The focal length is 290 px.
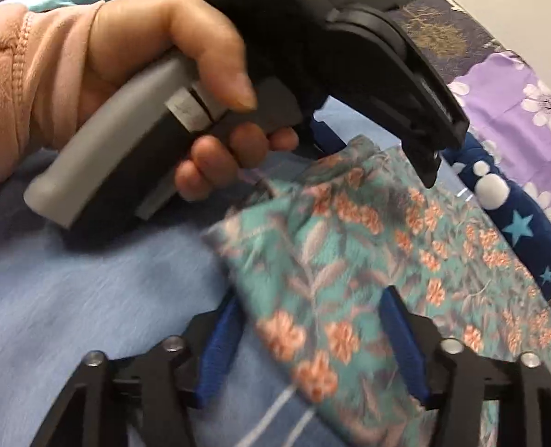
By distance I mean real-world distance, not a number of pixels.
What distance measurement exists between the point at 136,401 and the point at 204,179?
0.275 ft

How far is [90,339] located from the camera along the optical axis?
0.254 ft

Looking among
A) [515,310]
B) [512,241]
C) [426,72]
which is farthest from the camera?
[512,241]

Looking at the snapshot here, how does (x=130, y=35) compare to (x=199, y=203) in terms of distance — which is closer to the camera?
(x=130, y=35)

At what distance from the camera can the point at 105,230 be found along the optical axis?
0.325 ft

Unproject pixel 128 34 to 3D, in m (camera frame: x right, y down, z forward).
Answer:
(-0.056, -0.067, 0.076)

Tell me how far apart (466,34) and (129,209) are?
51.56 inches

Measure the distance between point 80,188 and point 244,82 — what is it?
6.7cm

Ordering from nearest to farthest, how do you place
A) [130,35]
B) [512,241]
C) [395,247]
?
[130,35] → [395,247] → [512,241]

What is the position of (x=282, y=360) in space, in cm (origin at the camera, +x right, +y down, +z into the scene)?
(0.1, 5.1, 9.7)

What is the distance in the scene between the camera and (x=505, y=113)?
72.5cm

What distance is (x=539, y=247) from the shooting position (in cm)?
28.7

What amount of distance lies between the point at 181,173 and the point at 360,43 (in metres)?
0.079

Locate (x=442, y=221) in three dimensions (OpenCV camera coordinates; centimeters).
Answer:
(13.5, -0.1, 20.3)

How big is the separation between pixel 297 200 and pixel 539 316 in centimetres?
32.9

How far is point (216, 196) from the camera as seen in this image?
141 millimetres

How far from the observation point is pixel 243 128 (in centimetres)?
10.7

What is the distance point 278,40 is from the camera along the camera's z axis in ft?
0.293

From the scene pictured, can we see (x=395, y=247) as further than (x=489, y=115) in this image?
No

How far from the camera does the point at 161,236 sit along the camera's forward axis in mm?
114

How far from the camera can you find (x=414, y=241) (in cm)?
16.8

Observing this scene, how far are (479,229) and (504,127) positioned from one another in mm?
845
